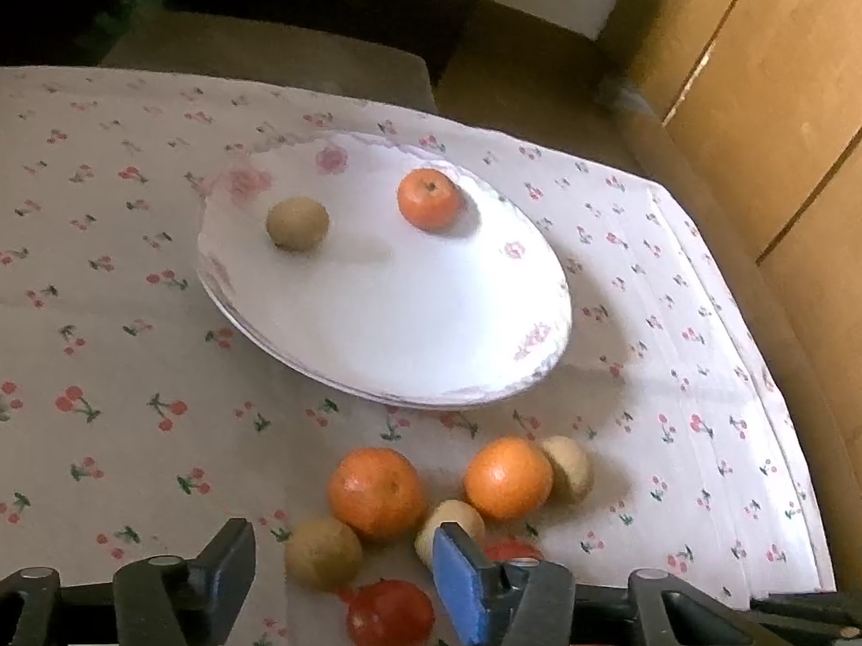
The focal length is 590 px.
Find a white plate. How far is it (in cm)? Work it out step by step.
Pixel: (429, 324)
Edge pixels: (203, 216), (571, 327)
Size in the image = sqrt((571 - 203)^2 + (327 - 216)^2) = 384 px
True size: about 17.8 cm
Distance from the camera = focal length * true size / size in the image = 590 * 17.8 / 384 = 27.3 cm
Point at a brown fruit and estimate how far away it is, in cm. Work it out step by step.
Pixel: (322, 553)
Edge pixels: (287, 539), (359, 568)
Size in the image = sqrt((359 - 287)^2 + (568 - 539)^2) = 78 px
True size: about 2.7 cm
Distance from the camera = focal length * true size / size in the image = 590 * 2.7 / 78 = 20.4 cm
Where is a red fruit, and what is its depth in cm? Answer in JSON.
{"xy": [391, 617], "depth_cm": 18.3}
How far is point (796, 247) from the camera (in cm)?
68.6
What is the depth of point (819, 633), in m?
0.13
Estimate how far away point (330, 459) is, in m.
0.23
